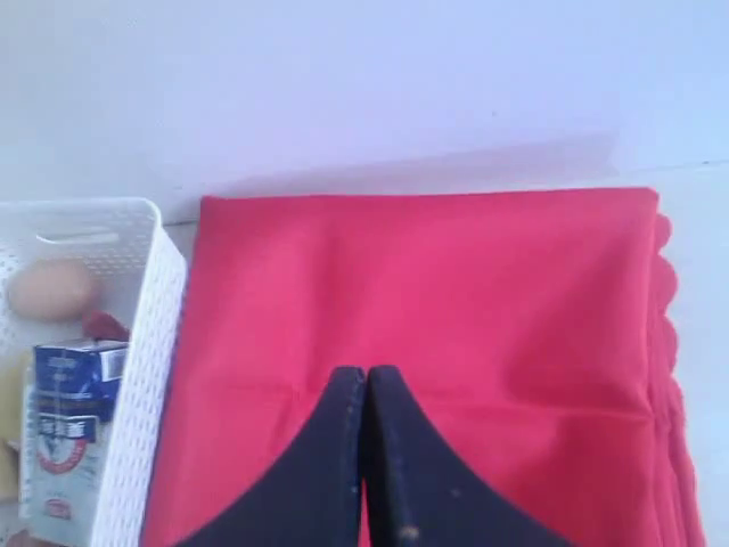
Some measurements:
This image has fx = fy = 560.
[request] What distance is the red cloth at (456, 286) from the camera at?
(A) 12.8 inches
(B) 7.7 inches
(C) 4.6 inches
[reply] A
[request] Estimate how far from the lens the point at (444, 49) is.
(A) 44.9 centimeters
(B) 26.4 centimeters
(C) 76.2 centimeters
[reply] B
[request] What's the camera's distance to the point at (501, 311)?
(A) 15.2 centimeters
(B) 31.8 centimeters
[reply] B
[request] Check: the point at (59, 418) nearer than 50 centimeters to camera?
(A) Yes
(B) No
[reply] A
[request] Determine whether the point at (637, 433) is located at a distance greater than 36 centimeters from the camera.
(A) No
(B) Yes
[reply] A
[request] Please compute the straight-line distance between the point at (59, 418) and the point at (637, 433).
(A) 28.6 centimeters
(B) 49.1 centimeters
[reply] A
